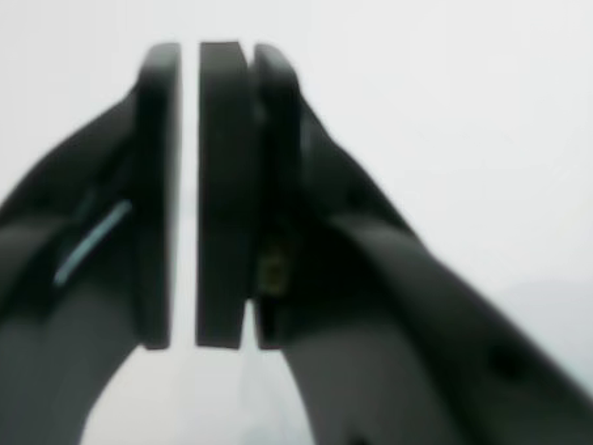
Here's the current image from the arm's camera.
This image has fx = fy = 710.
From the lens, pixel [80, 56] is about 47.0 cm away.
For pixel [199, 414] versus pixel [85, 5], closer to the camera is pixel [85, 5].
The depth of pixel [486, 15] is 53.0 cm.
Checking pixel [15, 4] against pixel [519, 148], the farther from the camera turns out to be pixel [519, 148].
